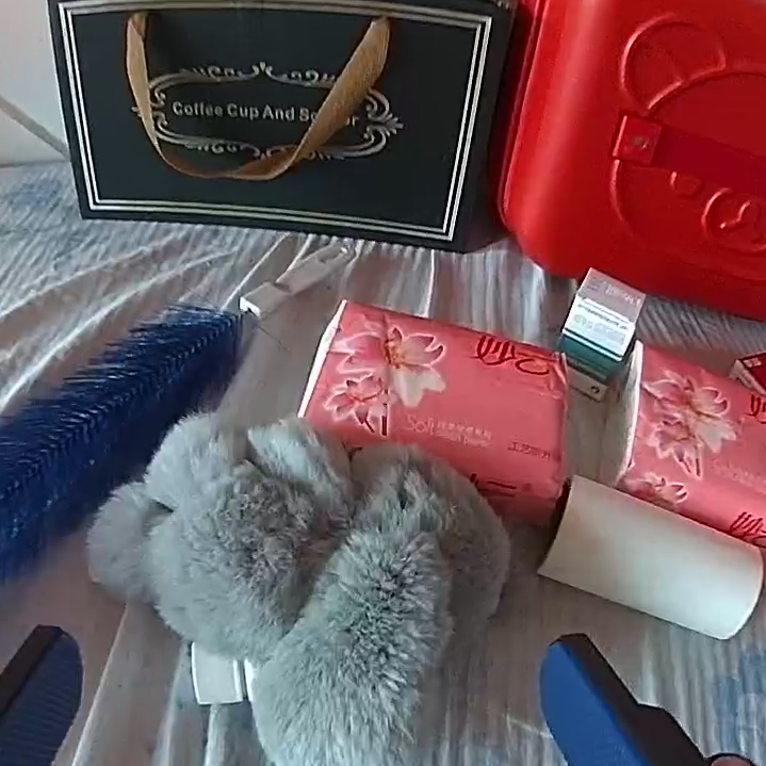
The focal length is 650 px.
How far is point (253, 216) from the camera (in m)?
0.42
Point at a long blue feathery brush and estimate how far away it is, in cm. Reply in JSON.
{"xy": [31, 475], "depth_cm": 27.4}
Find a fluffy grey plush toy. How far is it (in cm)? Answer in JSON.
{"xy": [292, 553], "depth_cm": 20.5}
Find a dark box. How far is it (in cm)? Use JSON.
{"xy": [250, 38], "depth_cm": 32.0}
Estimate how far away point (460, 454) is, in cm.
25.5
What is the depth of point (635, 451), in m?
0.26
